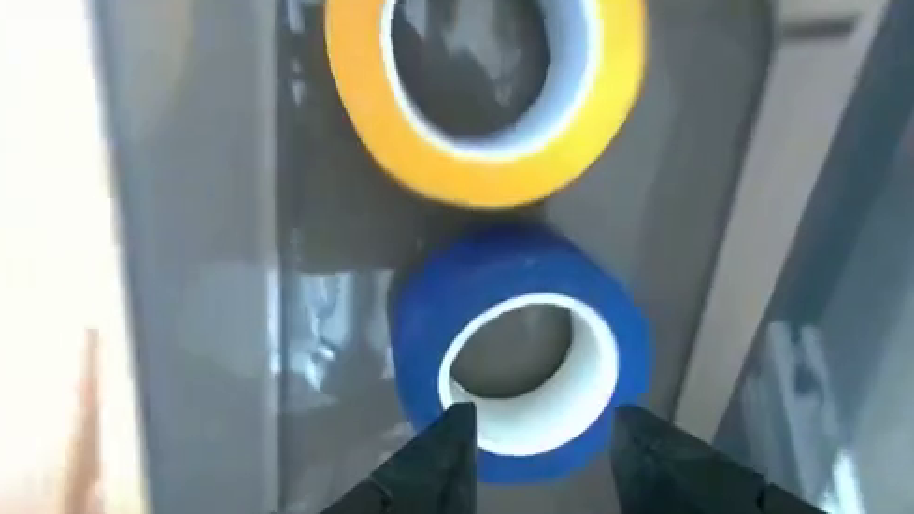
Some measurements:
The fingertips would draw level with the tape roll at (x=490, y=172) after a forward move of 3.0 cm.
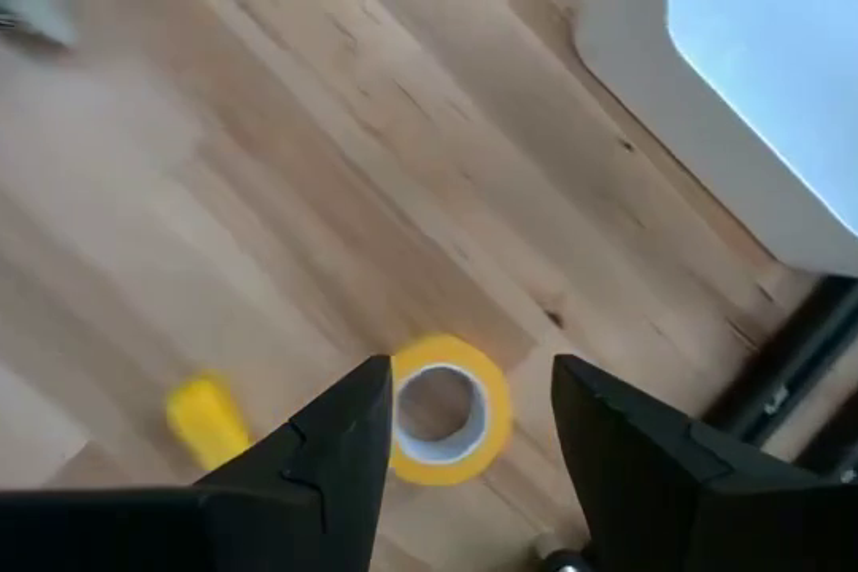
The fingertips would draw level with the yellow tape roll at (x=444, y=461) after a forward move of 8.2 cm.
